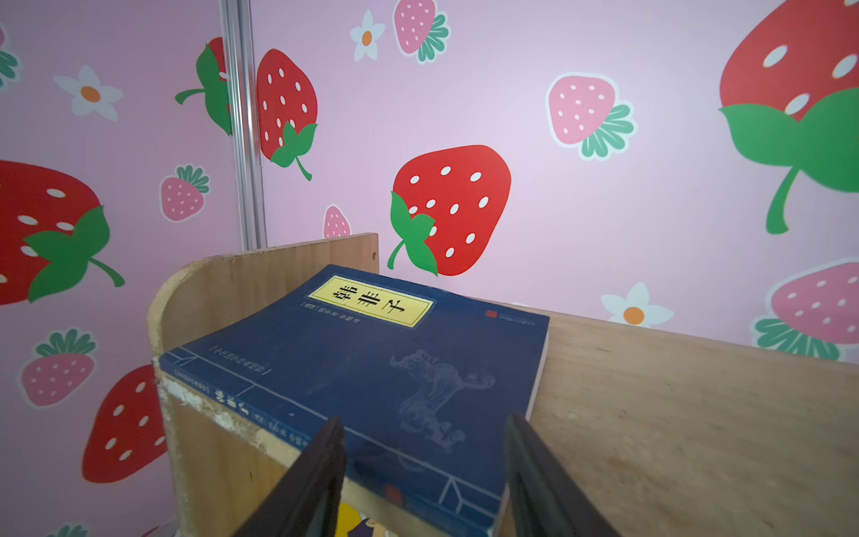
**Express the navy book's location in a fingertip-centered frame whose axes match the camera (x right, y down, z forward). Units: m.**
(-0.003, -0.003, 0.062)

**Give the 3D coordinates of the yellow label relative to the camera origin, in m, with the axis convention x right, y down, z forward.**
(-0.032, 0.027, 0.215)

